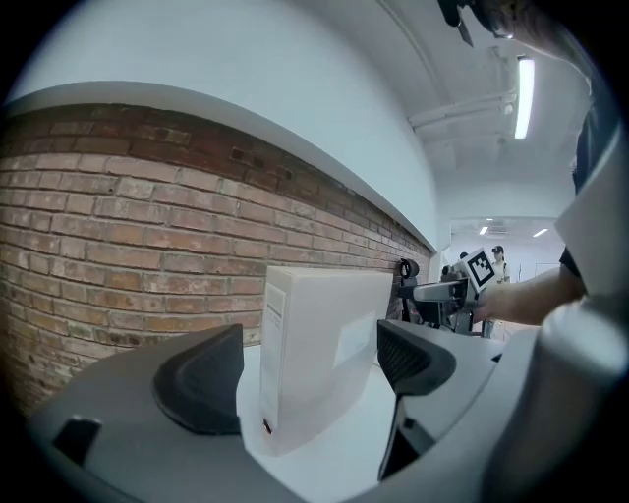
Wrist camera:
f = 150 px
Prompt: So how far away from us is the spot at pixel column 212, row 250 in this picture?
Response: 37.8 cm

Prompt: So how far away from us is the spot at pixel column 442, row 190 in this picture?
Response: 227.0 cm

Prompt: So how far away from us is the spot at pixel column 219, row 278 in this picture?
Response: 39.1 cm

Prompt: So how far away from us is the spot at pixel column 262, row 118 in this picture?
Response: 30.2 cm

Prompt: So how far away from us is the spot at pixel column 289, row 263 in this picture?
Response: 53.7 cm

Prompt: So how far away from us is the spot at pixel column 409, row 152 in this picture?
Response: 108.7 cm

